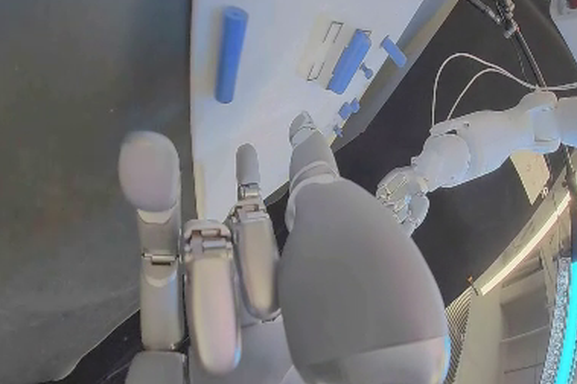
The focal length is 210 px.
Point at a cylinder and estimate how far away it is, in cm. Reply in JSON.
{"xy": [229, 54], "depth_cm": 10.1}
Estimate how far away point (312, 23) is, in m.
0.146
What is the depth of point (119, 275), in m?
0.191
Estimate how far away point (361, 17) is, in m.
0.185
